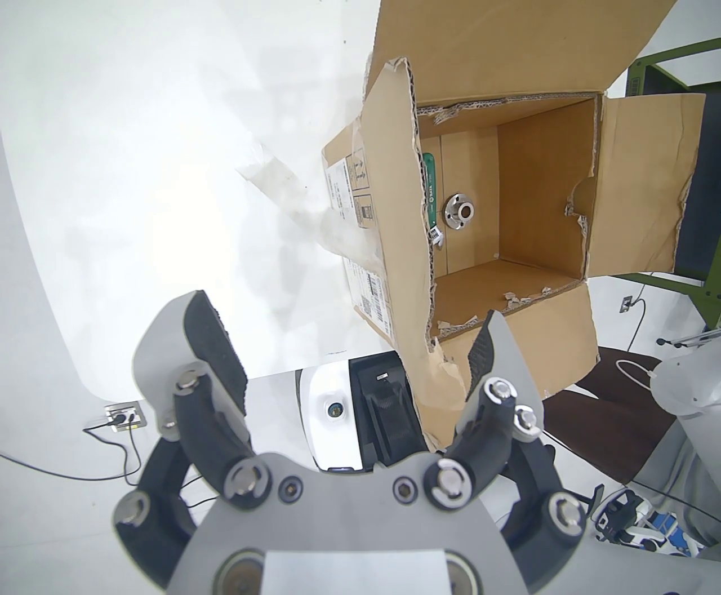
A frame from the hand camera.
[INFO] closest between the round metal flange at pixel x=459, y=211 and the brown cardboard box at pixel x=577, y=180: brown cardboard box
[INFO] breadth of the round metal flange at pixel x=459, y=211 (cm): 5
